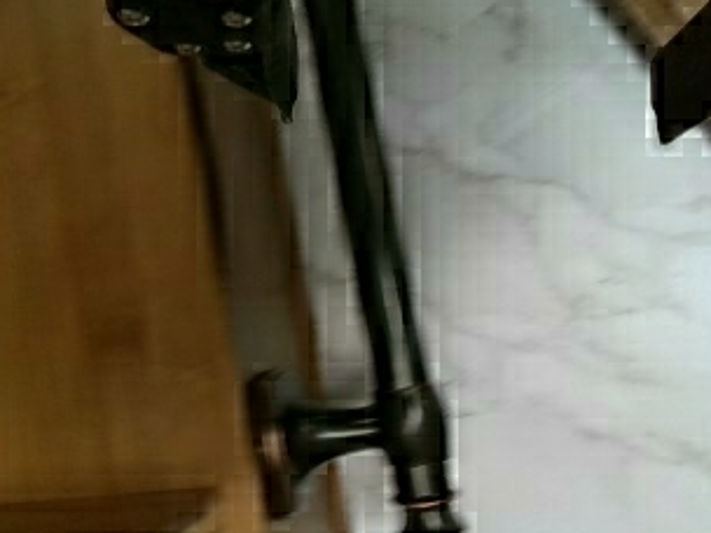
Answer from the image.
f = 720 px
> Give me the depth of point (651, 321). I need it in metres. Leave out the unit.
0.328
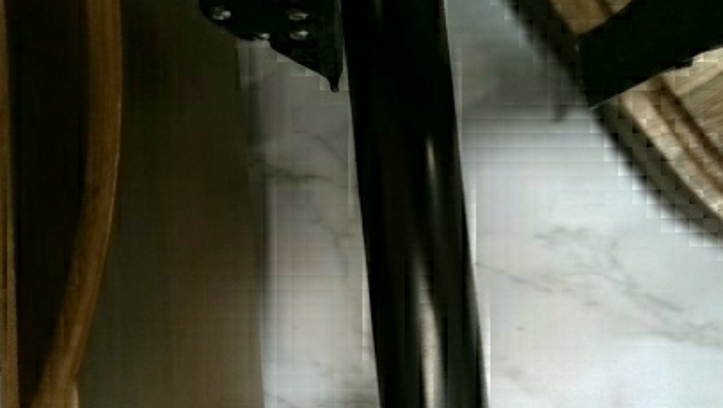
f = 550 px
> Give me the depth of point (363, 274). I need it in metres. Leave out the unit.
0.190
